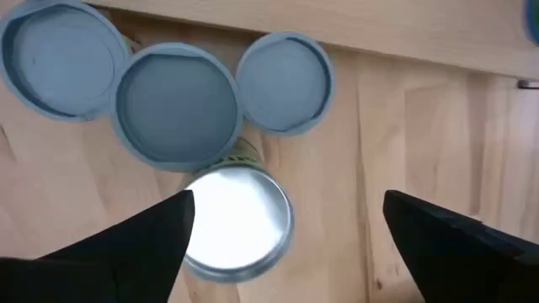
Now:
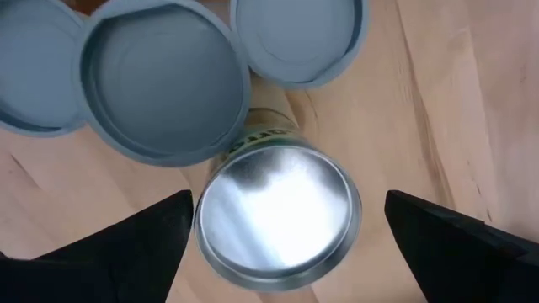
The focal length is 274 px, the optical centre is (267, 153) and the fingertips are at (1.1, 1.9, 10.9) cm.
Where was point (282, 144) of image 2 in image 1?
[251, 168]
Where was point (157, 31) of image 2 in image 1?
[183, 70]
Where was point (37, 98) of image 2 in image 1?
[62, 87]
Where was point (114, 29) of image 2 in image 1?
[151, 60]
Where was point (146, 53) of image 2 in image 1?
[169, 82]
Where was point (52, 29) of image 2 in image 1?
[96, 41]
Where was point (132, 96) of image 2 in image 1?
[149, 109]
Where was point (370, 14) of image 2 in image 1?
[336, 94]
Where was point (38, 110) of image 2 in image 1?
[59, 97]
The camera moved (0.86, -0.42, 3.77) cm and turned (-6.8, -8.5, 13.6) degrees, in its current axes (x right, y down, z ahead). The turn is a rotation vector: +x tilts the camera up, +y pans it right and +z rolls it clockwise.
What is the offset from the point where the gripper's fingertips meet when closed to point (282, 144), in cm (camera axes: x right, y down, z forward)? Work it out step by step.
Match in image 1: (251, 168)
Lens distortion: small, but the shift is too small to rely on once the turn is undone
Estimated depth ≈ 10.3 cm
Right of the camera = (x − centre x) × depth / focal length = (282 − 267) × 10.3 / 274 = 0.6 cm
Down from the camera = (y − centre y) × depth / focal length = (144 − 153) × 10.3 / 274 = -0.3 cm
From the fingertips = (right, down, depth) − fingertips = (0.6, -0.3, 10.3) − (1.1, 1.9, 10.9) = (-0.5, -2.2, -0.6) cm
Between the fingers? no
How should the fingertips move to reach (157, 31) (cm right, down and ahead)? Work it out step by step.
Match in image 1: (183, 70)
Lens distortion: small
Without the rotation = (183, 70) rotated by (6.8, 8.5, -13.6) degrees = (202, 55)
Parallax in x = 202 − 157 = 45 px
Pixels from centre = 202 − 267 = -65 px
Depth = (focal length × move right − pixels from centre × move ahead) / parallax = (274 × 0.86 − (-65) × 3.77) / 45 = (235.64 − (-245.05)) / 45 = 480.69 / 45 = 10.7 cm
Right of the camera = (x − centre x) × depth / focal length = (157 − 267) × 10.7 / 274 = -4.3 cm
Down from the camera = (y − centre y) × depth / focal length = (31 − 153) × 10.7 / 274 = -4.8 cm
From the fingertips = (right, down, depth) − fingertips = (-4.3, -4.8, 10.7) − (1.1, 1.9, 10.9) = (-5.4, -6.7, -0.2) cm
Between the fingers? no
